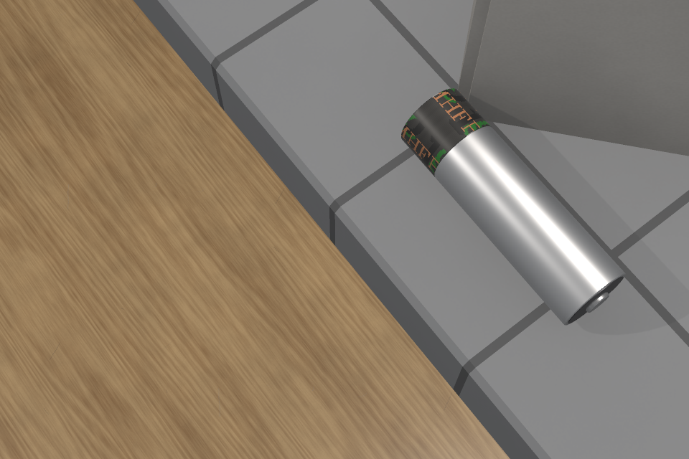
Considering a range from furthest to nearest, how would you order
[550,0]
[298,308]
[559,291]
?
1. [298,308]
2. [559,291]
3. [550,0]

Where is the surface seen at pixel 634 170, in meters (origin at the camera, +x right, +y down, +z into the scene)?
(0.084, -0.017, 0.306)

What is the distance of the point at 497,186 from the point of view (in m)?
0.281

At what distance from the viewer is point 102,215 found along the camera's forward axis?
1072mm

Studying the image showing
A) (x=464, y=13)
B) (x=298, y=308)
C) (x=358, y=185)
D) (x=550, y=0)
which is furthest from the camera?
(x=298, y=308)

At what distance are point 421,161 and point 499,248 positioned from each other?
0.111 ft

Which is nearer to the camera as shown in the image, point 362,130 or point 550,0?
point 550,0

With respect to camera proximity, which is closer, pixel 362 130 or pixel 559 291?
pixel 559 291

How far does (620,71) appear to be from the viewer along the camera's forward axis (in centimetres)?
27.4

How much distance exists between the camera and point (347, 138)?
1.014ft

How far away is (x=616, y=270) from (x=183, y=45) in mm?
154

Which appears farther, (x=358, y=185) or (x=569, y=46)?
(x=358, y=185)

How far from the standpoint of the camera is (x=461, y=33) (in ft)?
1.059

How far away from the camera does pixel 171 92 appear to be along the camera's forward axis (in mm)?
1126

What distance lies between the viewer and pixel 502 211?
0.918 ft

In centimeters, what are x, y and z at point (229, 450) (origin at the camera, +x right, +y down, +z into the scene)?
(-10.7, 20.6, 98.3)

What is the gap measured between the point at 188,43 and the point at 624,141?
13.6 cm

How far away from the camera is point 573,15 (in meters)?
0.256

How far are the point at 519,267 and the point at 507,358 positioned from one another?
2.5cm

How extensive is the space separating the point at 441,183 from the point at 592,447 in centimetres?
8.2

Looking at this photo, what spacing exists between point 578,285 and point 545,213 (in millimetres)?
21

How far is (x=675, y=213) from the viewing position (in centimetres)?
30.1

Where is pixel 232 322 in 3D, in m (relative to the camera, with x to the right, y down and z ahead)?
(-0.109, 0.091, 1.030)
